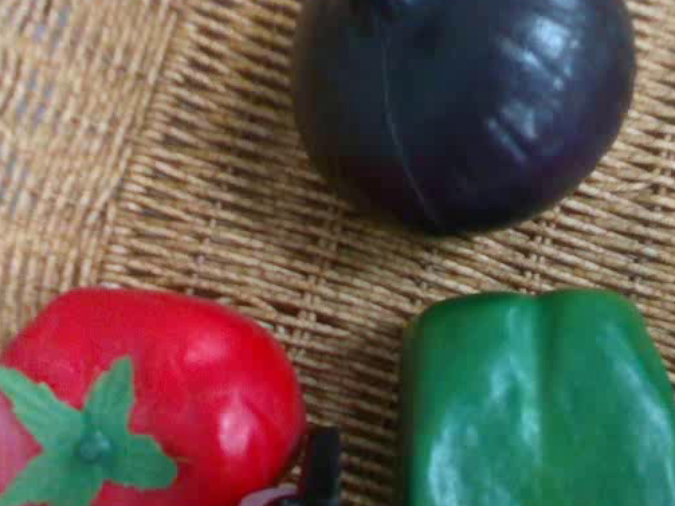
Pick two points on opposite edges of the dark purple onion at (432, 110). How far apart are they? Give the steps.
Actual size: about 7.7 cm
Opposite edges: (295, 110), (627, 110)
Size in the image = 627 - 295 = 332 px
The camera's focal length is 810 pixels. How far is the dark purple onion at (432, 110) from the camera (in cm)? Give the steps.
Depth = focal length * actual size / size in the image = 810 * 7.7 / 332 = 18.8 cm
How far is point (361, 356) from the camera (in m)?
0.231
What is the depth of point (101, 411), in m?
0.167
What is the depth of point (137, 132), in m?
0.232
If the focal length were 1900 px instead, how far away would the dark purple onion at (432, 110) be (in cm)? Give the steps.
Depth = focal length * actual size / size in the image = 1900 * 7.7 / 332 = 44.1 cm
